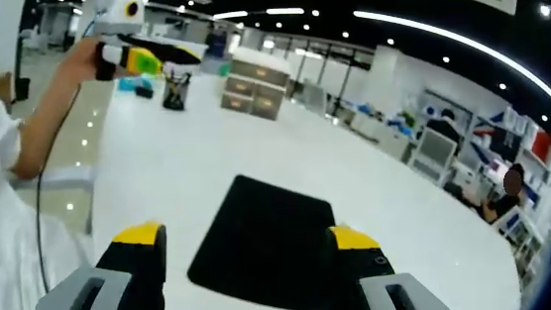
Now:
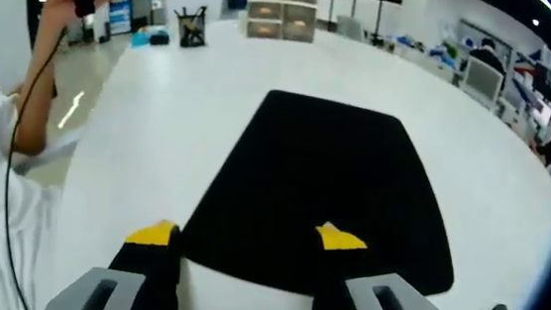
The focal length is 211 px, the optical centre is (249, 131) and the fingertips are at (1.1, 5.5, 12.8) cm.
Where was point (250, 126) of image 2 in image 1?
[223, 206]
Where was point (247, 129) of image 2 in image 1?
[221, 208]
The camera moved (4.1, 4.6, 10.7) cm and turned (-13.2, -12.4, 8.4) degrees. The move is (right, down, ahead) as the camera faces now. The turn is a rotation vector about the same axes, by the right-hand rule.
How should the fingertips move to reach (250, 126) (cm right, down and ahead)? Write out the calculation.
Same point in image 1: (223, 206)
Lens distortion: too large to triangulate
Depth by eye: about 22.1 cm
Right of the camera = (x - centre x) * depth / focal length = (250 - 249) * 22.1 / 211 = 0.1 cm
Down from the camera = (y - centre y) * depth / focal length = (126 - 131) * 22.1 / 211 = -0.5 cm
From the fingertips = (right, down, depth) - fingertips = (0.1, -0.5, 22.1) - (1.1, 5.5, 12.8) = (-1.0, -6.0, 9.3) cm
Is that point where the fingertips would close? no
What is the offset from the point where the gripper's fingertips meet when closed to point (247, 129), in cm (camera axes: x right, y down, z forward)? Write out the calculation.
Same point in image 1: (221, 208)
Lens distortion: small
With the camera's turn undone = (221, 208) rotated by (13.2, 12.4, -8.4) degrees = (275, 156)
Disparity in x = 275 - 247 = 28 px
Pixels from centre = 275 - 249 = 26 px
Depth = (focal length * move right - pixels from centre * move ahead) / disparity = (211 * 4.1 - 26 * 10.7) / 28 = (865.1 - 278.2) / 28 = 586.9 / 28 = 21.0 cm
Right of the camera = (x - centre x) * depth / focal length = (247 - 249) * 21.0 / 211 = -0.2 cm
Down from the camera = (y - centre y) * depth / focal length = (129 - 131) * 21.0 / 211 = -0.2 cm
From the fingertips = (right, down, depth) - fingertips = (-0.2, -0.2, 21.0) - (1.1, 5.5, 12.8) = (-1.3, -5.7, 8.2) cm
Is that point where the fingertips would close? no
